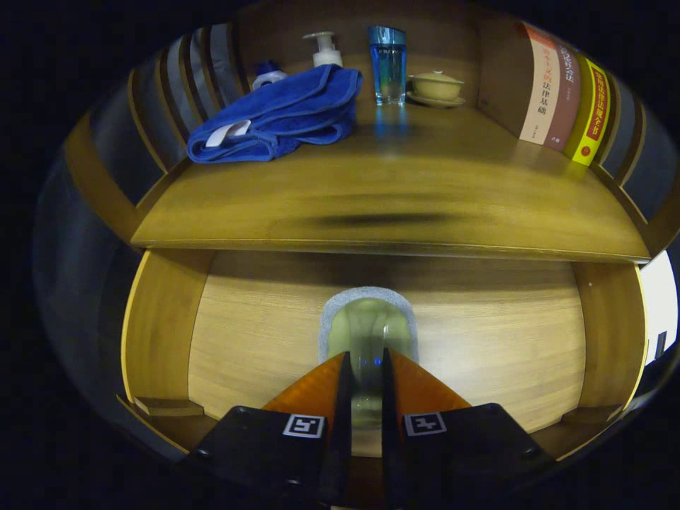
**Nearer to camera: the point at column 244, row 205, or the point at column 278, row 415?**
The point at column 278, row 415.

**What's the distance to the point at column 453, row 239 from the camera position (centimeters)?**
Around 11.5cm.

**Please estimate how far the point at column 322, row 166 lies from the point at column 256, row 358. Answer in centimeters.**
Around 22.5cm.

